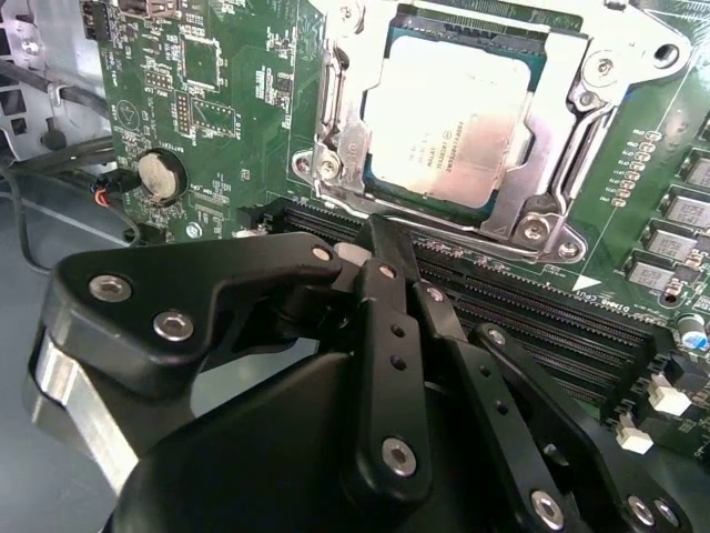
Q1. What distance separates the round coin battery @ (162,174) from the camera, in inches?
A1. around 7.3 inches

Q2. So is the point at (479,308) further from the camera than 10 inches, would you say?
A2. nope

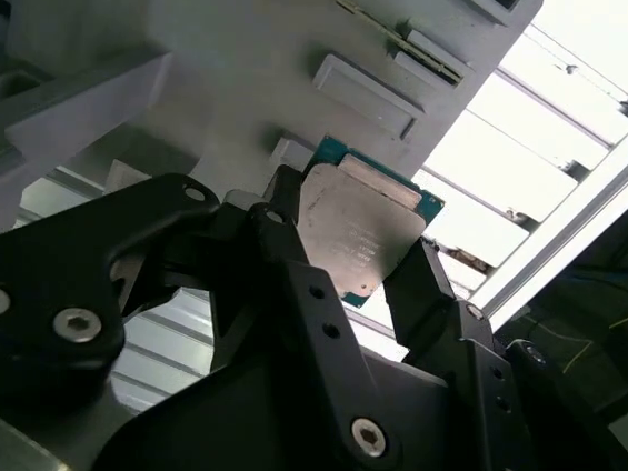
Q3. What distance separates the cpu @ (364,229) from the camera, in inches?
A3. around 5.8 inches

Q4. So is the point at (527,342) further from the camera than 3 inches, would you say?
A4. yep

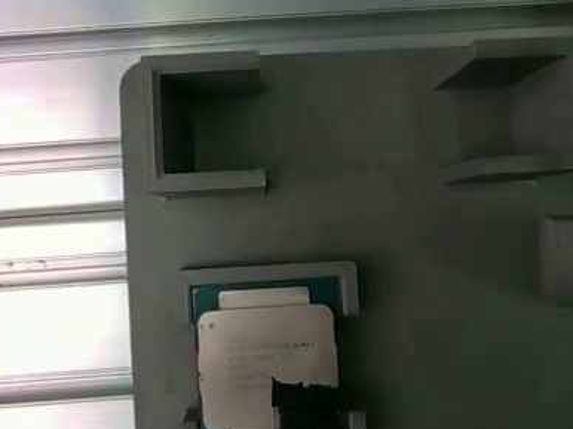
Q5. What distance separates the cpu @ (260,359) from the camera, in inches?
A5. around 7.3 inches

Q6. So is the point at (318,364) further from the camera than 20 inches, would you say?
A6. nope

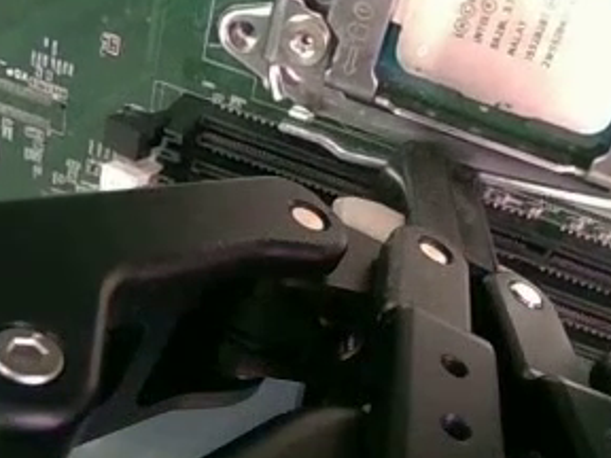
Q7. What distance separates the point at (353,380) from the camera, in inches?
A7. around 4.1 inches

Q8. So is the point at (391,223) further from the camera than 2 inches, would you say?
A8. yep

